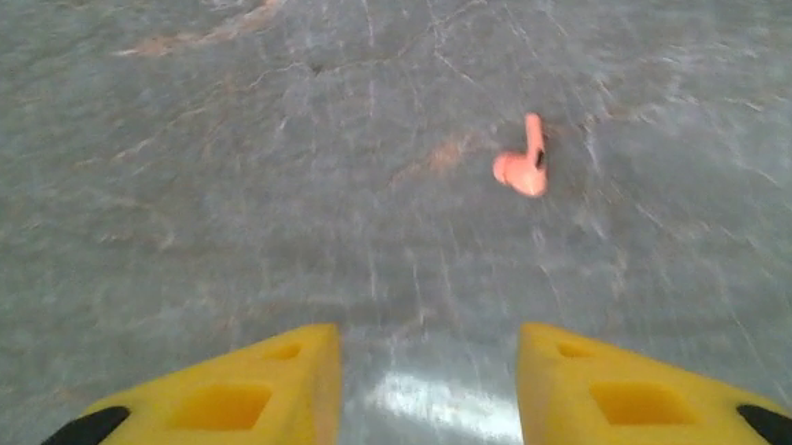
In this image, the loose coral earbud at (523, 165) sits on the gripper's right.
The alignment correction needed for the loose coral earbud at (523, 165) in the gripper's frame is 3.8 cm right and 2.8 cm down.
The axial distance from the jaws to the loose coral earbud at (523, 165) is 12.2 cm.
